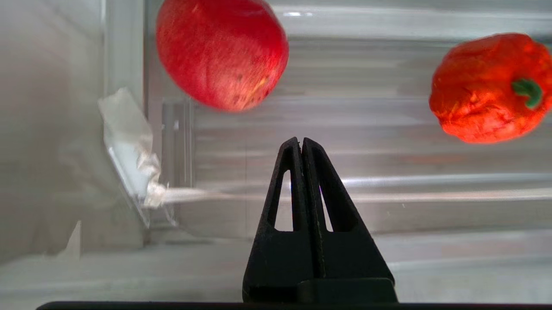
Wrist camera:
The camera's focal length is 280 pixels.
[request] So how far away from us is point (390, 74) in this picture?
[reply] 23.6 cm.
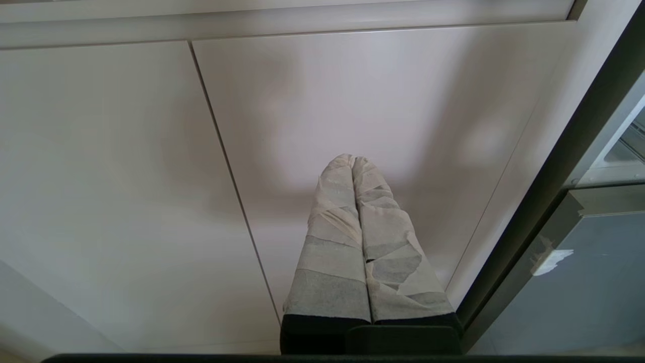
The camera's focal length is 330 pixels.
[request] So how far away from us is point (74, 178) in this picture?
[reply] 51.6 cm.
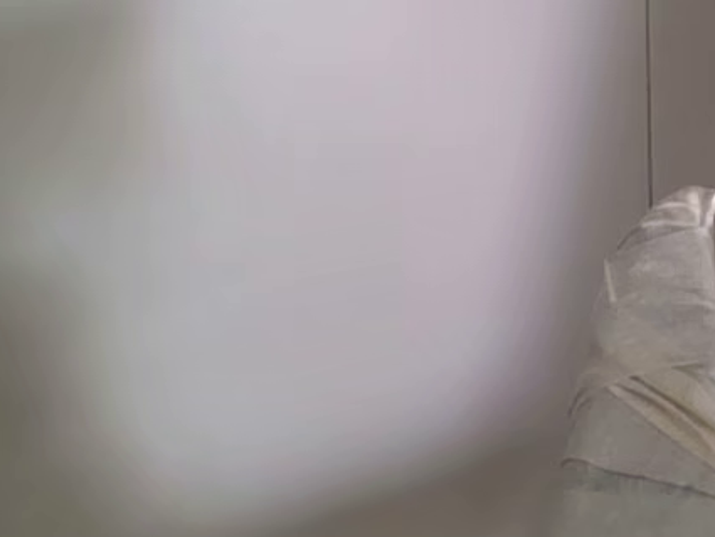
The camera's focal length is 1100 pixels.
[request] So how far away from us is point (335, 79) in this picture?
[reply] 34.9 cm.
